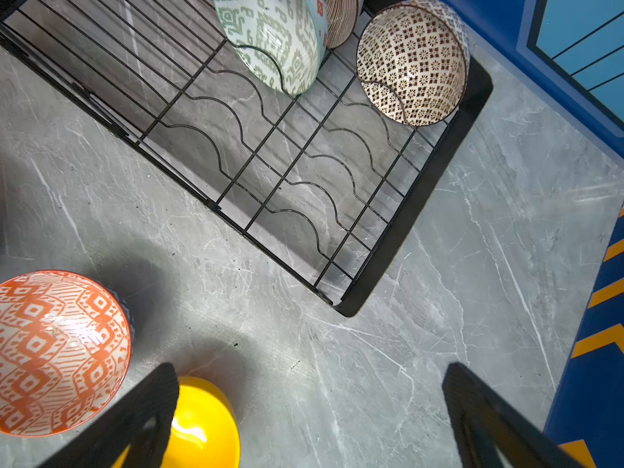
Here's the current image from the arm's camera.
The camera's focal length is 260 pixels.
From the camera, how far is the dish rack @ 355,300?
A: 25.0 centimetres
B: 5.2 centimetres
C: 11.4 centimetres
A
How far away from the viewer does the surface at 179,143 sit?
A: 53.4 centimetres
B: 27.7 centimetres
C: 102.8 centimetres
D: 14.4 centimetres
B
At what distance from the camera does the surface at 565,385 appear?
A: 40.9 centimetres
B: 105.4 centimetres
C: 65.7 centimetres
A
